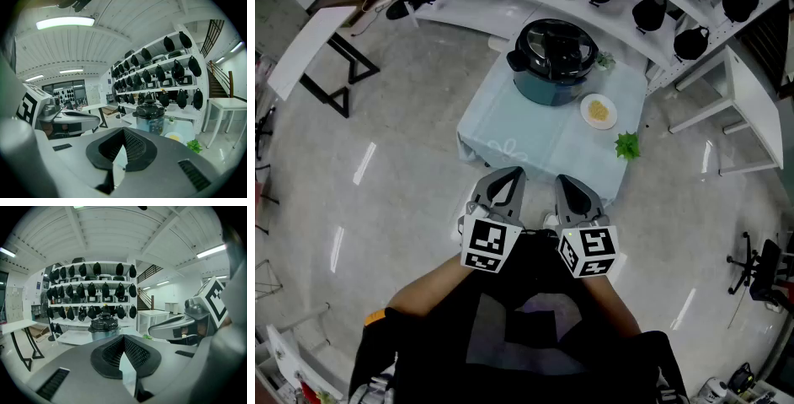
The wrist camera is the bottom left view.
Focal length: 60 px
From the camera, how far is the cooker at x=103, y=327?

about 40.0 cm

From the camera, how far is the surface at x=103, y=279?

about 118.1 cm

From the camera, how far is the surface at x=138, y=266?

about 393.3 cm

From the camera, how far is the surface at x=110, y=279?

about 121.0 cm

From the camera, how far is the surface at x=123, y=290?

about 101.8 cm

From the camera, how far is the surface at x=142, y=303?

about 481.1 cm

